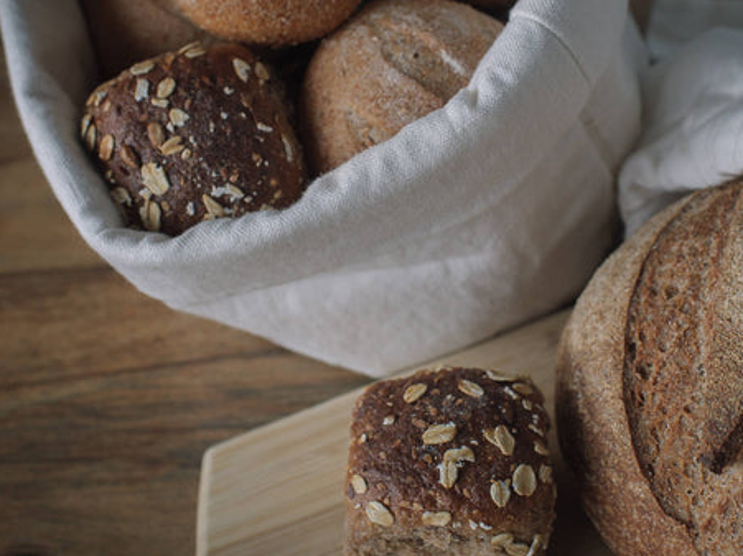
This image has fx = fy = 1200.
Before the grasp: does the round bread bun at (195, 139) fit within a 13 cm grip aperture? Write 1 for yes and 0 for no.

1

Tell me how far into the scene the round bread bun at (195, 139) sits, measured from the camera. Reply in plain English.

Around 43.5 cm.

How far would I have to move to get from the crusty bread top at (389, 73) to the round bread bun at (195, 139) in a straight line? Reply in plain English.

approx 7.5 cm

